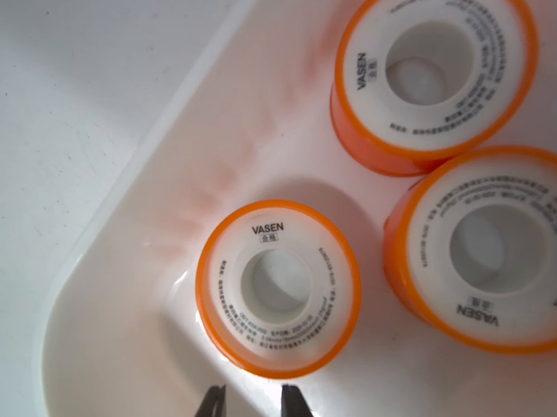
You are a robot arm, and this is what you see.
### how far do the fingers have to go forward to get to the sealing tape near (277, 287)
around 5.4 centimetres

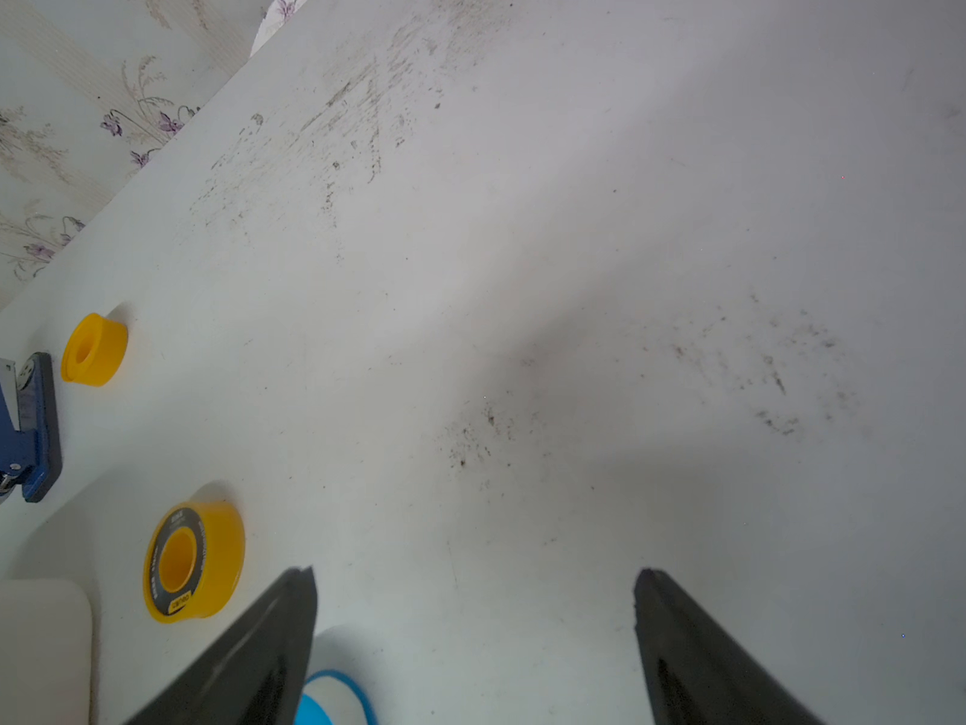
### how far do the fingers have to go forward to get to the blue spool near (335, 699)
around 2.4 centimetres

